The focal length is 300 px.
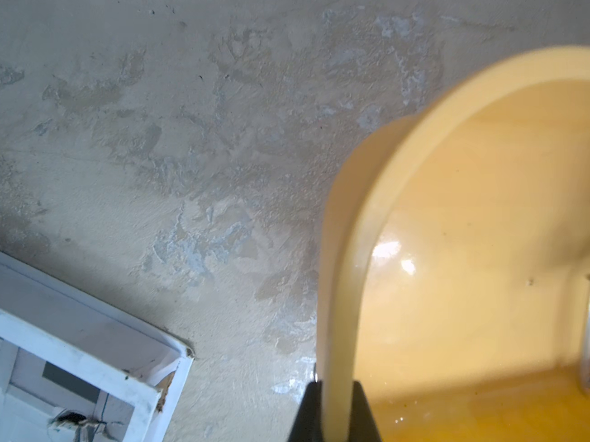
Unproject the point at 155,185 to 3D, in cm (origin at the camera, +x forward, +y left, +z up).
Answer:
(21.3, 8.7, 2.1)

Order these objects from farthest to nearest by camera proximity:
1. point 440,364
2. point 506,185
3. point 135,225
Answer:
point 135,225 → point 440,364 → point 506,185

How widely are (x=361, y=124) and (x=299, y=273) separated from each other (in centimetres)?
9.7

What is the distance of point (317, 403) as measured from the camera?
8.2 centimetres

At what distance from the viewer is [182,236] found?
213mm

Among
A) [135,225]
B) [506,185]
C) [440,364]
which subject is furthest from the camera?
[135,225]

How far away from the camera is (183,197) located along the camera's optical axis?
0.21 meters

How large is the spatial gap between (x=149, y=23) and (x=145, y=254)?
13.7 centimetres

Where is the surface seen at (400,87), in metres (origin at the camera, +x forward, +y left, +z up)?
(0.179, -0.065, 0.076)

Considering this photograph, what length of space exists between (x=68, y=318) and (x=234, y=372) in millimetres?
104

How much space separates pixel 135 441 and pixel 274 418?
0.262ft

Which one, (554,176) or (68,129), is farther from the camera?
(68,129)

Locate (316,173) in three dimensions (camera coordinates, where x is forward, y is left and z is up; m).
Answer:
(0.193, -0.015, 0.028)

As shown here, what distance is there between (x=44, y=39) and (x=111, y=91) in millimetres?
53

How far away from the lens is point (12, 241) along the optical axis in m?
0.23

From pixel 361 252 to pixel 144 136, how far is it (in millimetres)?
195

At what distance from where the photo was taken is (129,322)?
221 mm

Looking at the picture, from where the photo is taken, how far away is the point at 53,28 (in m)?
0.22

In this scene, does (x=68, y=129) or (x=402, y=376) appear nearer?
(x=402, y=376)

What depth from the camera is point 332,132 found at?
18.9cm

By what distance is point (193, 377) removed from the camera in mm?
219

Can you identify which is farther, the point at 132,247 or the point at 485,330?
the point at 132,247

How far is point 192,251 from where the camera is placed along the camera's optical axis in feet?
0.69
